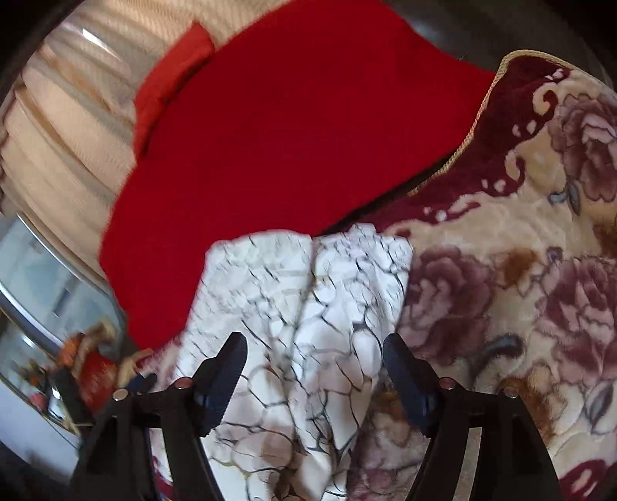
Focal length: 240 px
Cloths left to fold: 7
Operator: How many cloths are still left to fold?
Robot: There are 7 cloths left to fold.
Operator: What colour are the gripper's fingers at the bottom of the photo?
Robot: Black
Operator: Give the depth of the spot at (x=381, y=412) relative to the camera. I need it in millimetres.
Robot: The depth is 152 mm.
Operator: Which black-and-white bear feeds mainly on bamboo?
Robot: The giant panda
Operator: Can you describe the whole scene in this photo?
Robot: A dark two-fingered gripper reaches in from the bottom towards a white cloth with a dark, crackle-like line pattern. Around it are a plain red cushion-like item and a plush blanket with large flowers, with pale pleated fabric at the upper left. Part of a glass-topped surface or cabinet shows at the left edge.
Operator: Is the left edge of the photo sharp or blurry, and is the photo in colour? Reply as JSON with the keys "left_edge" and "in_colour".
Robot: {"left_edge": "blurry", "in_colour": true}
